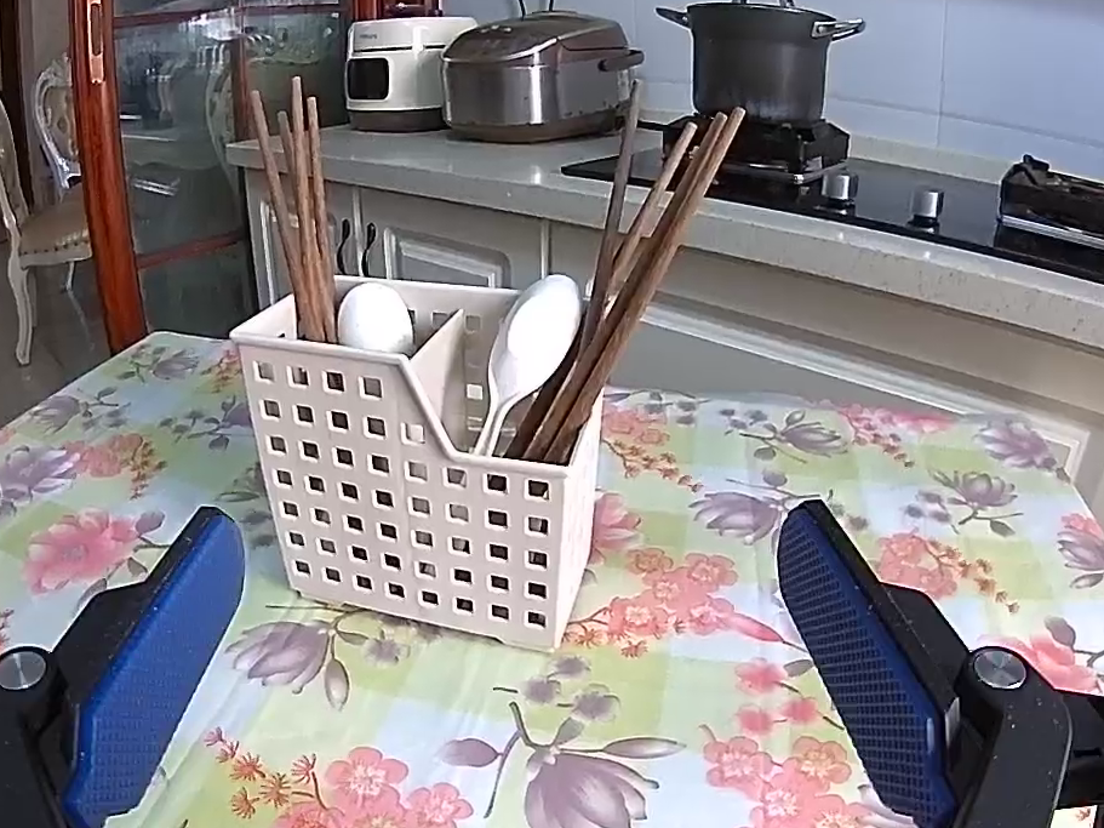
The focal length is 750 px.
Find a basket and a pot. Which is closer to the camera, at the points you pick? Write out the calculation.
Basket: at (396, 523), depth ≈ 31.4 cm
Pot: at (760, 57), depth ≈ 88.2 cm
Compare the depths: 31.4 < 88.2
Closer: basket
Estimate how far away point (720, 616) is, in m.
0.343
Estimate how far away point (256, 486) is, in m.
0.452
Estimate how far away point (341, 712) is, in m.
0.287
